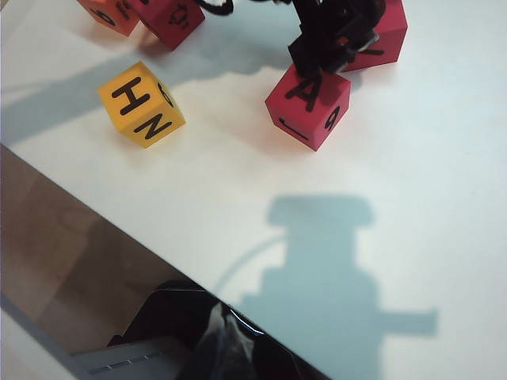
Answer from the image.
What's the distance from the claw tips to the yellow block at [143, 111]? 263 mm
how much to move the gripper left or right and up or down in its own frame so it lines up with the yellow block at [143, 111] left 97 mm and down 26 mm
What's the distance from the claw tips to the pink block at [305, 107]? 224 mm
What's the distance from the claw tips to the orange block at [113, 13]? 376 mm
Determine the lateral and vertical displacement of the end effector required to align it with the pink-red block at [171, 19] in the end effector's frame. left 83 mm and up 38 mm
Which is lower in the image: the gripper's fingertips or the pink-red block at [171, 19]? the gripper's fingertips
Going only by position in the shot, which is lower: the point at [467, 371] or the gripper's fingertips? the point at [467, 371]
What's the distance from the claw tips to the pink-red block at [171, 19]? 339 mm
